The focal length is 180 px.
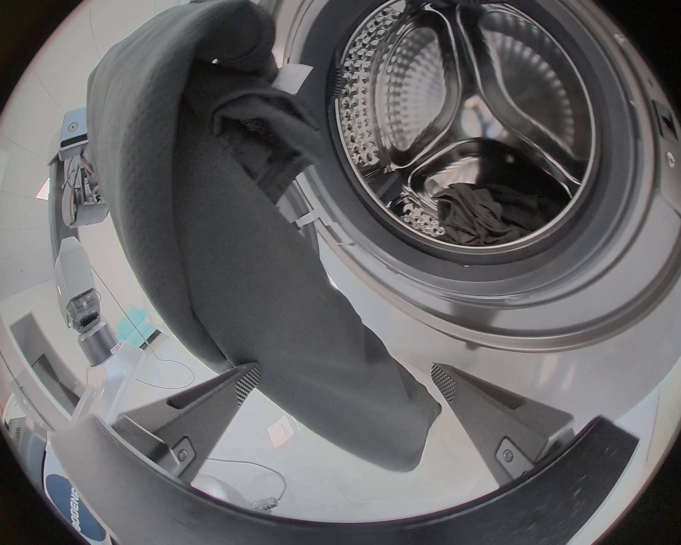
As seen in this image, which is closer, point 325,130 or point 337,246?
point 325,130

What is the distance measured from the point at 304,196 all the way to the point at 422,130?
0.31 metres

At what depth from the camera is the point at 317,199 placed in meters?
0.28

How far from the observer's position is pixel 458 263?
0.698ft

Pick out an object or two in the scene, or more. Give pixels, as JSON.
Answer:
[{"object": "hanging cloth", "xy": [234, 269]}]

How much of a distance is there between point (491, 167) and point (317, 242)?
0.37m

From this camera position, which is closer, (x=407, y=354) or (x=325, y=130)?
(x=325, y=130)

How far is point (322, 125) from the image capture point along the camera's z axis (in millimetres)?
208

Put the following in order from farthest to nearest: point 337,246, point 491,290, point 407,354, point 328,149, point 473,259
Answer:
point 407,354
point 337,246
point 328,149
point 473,259
point 491,290

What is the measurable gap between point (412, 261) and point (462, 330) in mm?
113

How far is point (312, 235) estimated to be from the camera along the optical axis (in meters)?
0.30

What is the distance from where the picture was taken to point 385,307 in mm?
319

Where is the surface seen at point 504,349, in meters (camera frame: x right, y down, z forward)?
(0.189, 0.089, 0.159)

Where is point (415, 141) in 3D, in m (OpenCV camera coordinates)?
(0.177, -0.310, 0.363)

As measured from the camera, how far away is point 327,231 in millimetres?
322

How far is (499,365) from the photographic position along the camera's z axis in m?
0.18

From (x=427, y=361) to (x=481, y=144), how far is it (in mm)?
442

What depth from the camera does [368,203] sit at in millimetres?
280
